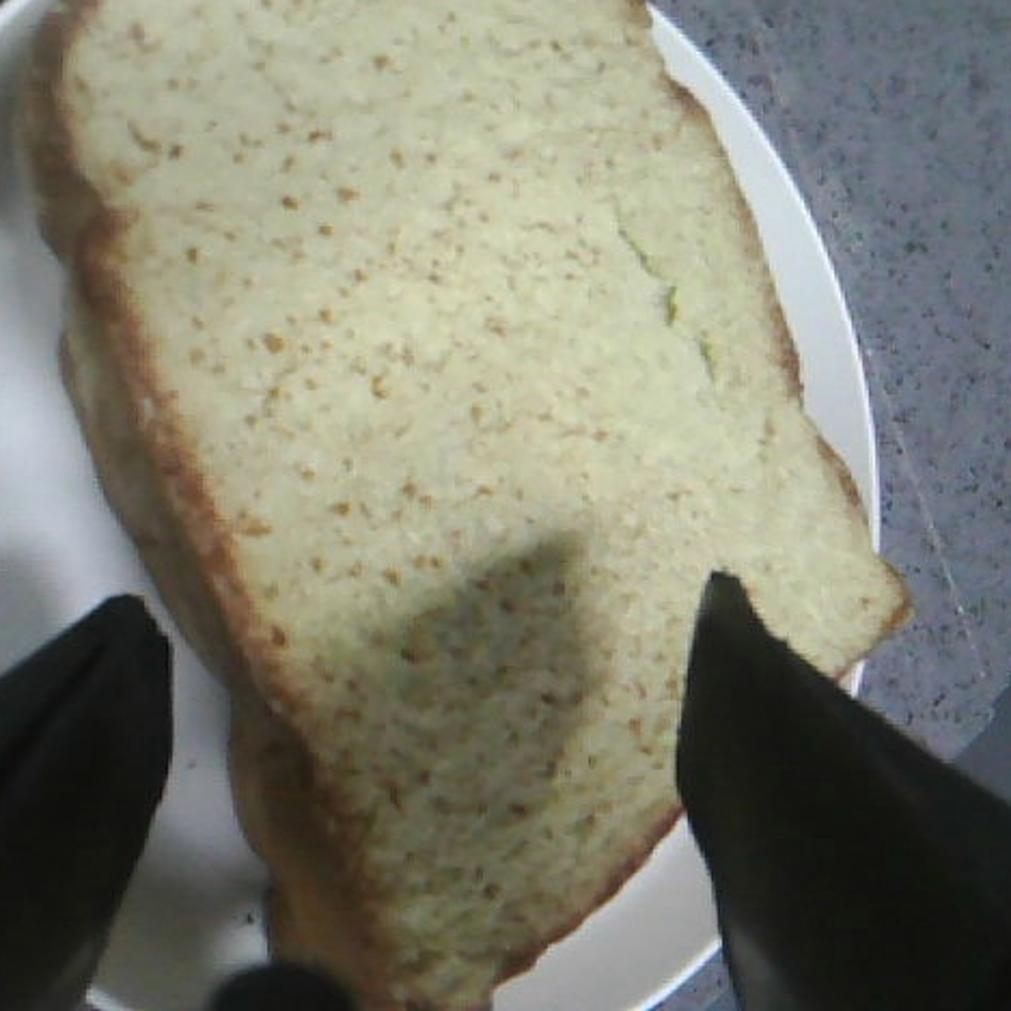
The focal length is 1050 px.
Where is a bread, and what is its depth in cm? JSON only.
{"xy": [427, 354], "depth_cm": 14.0}
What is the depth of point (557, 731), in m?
0.143
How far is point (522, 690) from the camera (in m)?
0.141
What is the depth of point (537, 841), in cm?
14.0
